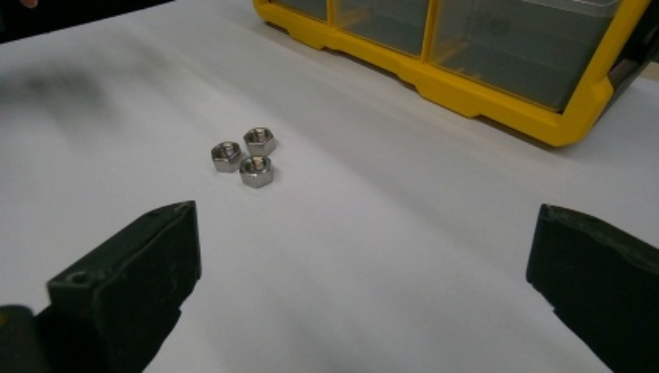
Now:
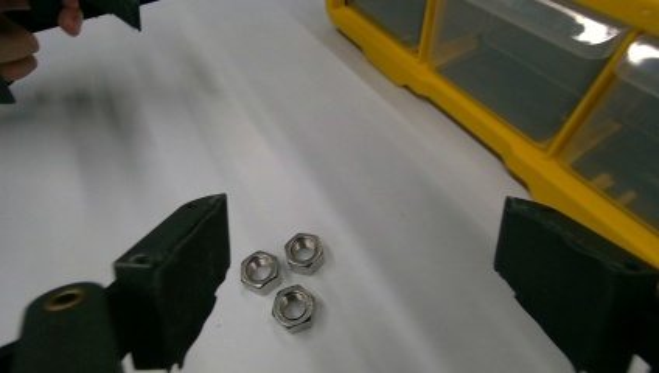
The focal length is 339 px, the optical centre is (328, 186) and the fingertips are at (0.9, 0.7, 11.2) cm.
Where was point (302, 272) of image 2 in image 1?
[260, 152]
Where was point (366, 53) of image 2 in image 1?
[290, 33]
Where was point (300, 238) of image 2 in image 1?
[255, 129]
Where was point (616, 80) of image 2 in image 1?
[439, 1]
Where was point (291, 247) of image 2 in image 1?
[248, 136]
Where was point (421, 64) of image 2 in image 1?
[331, 27]
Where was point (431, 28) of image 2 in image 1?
[332, 1]
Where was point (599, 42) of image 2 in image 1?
out of view
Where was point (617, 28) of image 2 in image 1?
out of view
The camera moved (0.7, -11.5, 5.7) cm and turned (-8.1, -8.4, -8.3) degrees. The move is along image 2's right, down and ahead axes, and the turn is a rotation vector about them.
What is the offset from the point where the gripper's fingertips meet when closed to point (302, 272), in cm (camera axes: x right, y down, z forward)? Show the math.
Match in image 1: (260, 152)
Lens distortion: small
With the camera's turn undone = (260, 152) rotated by (8.1, 8.4, 8.3) degrees = (319, 98)
Shift in y = 98 - 272 = -174 px
Pixels from centre = 98 - 186 = -88 px
Depth = (focal length * move down - pixels from centre * move ahead) / shift = (339 * (-11.5) - (-88) * 5.7) / (-174) = (-3898.5 - (-501.6)) / (-174) = -3396.9 / (-174) = 19.5 cm
Right of the camera = (x - centre x) * depth / focal length = (302 - 328) * 19.5 / 339 = -1.5 cm
Down from the camera = (y - centre y) * depth / focal length = (272 - 186) * 19.5 / 339 = 4.9 cm
From the fingertips = (right, down, depth) - fingertips = (-1.5, 4.9, 19.5) - (0.9, 0.7, 11.2) = (-2.4, 4.2, 8.3) cm
Between the fingers? no
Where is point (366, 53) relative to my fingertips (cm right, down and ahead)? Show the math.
Match in image 1: (290, 33)
Lens distortion: small
With the camera's turn undone = (290, 33) rotated by (8.1, 8.4, 8.3) degrees = (367, -29)
Shift in y = -29 - 53 = -82 px
Pixels from centre = -29 - 186 = -215 px
Depth = (focal length * move down - pixels from centre * move ahead) / shift = (339 * (-11.5) - (-215) * 5.7) / (-82) = (-3898.5 - (-1225.5)) / (-82) = -2673 / (-82) = 32.6 cm
Right of the camera = (x - centre x) * depth / focal length = (366 - 328) * 32.6 / 339 = 3.7 cm
Down from the camera = (y - centre y) * depth / focal length = (53 - 186) * 32.6 / 339 = -12.8 cm
From the fingertips = (right, down, depth) - fingertips = (3.7, -12.8, 32.6) - (0.9, 0.7, 11.2) = (2.8, -13.5, 21.4) cm
Between the fingers? no
